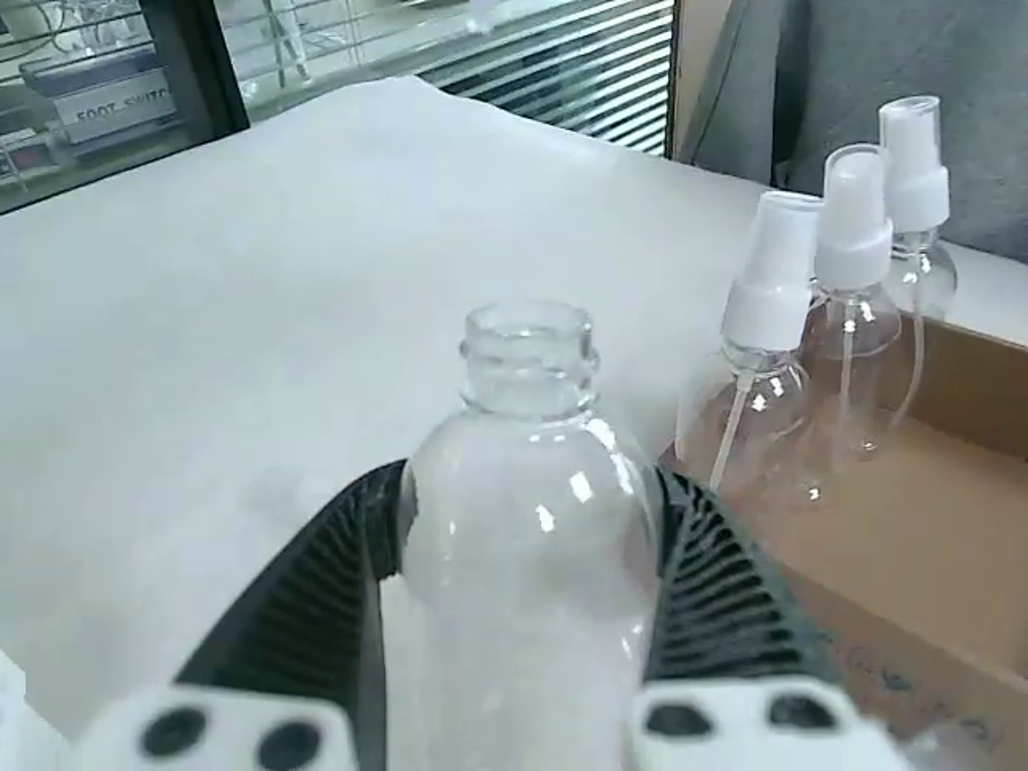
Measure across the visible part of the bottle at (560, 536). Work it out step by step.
Physical size ~ 4.1 cm
Edge pixels: (407, 536), (657, 536)
Apparent size = 657 - 407 = 250 px
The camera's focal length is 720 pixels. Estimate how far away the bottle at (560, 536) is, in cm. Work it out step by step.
Distance = focal length * physical size / apparent size = 720 * 4.1 / 250 = 11.8 cm
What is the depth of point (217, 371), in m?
0.393
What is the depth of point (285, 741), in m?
0.072
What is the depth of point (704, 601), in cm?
9.6
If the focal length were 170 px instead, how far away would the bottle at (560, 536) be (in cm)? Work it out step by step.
Distance = focal length * physical size / apparent size = 170 * 4.1 / 250 = 2.8 cm
